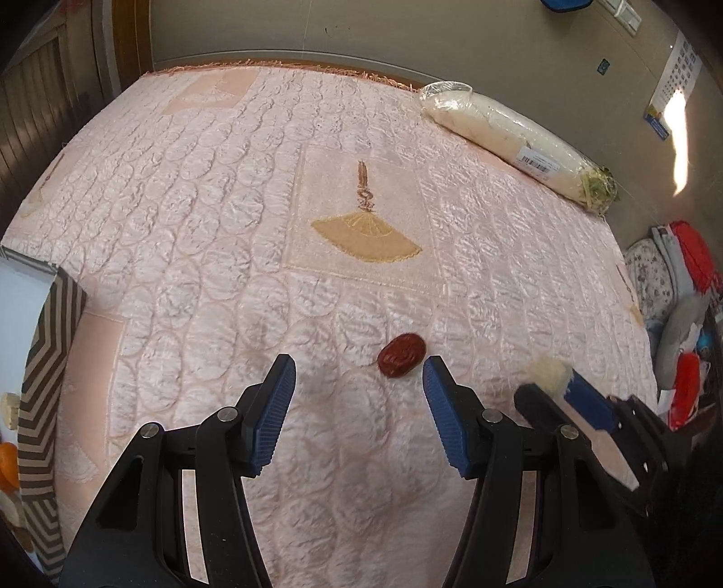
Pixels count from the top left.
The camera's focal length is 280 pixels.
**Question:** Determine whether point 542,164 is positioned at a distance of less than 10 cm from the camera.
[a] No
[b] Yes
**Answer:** [a] No

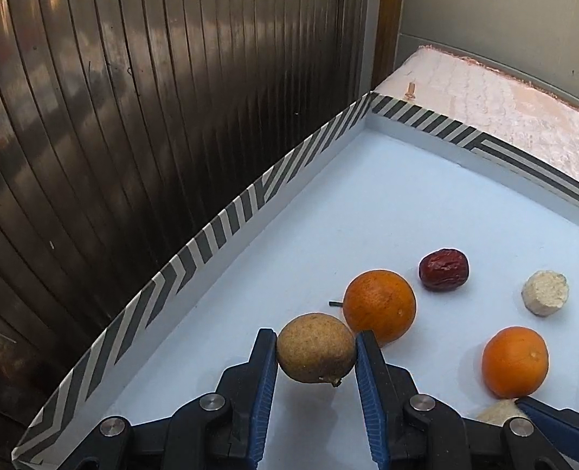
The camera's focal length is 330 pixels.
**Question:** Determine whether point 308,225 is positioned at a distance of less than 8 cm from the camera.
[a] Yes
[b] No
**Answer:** [b] No

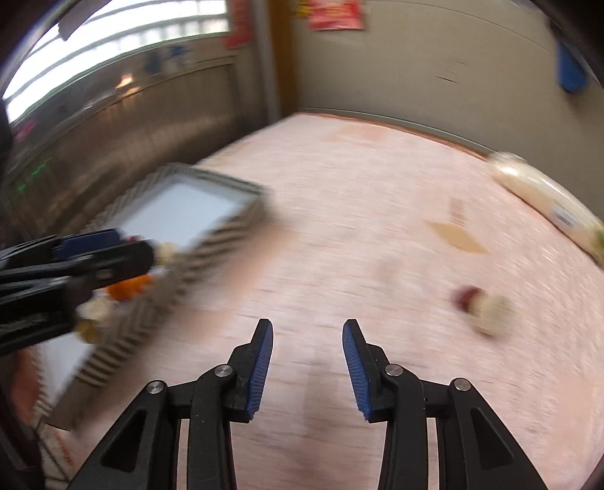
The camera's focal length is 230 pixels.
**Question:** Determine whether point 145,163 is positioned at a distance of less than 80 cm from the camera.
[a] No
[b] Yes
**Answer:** [b] Yes

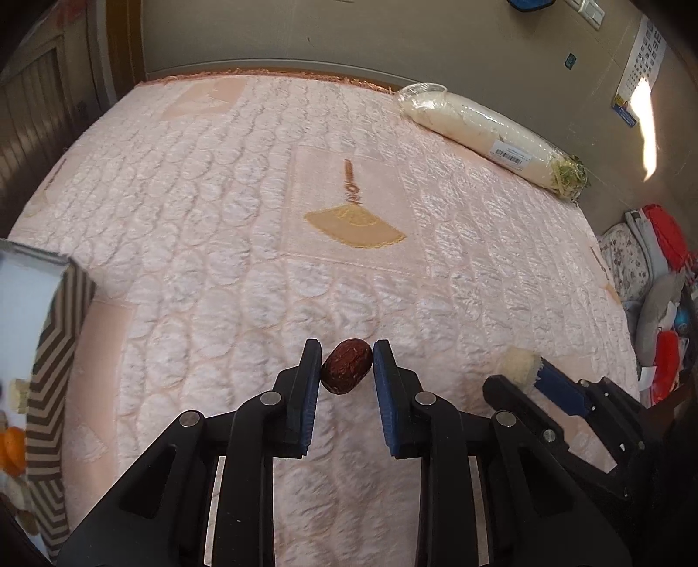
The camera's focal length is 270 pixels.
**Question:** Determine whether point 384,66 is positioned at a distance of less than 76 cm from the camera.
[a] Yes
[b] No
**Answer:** [a] Yes

